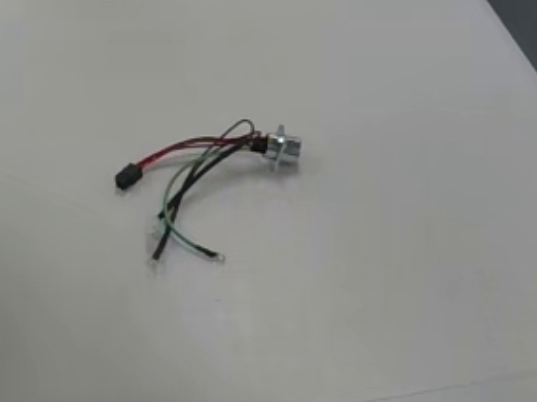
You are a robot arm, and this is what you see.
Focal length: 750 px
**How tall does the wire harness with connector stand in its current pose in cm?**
approximately 2.2 cm

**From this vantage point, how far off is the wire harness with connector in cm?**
approximately 66.4 cm

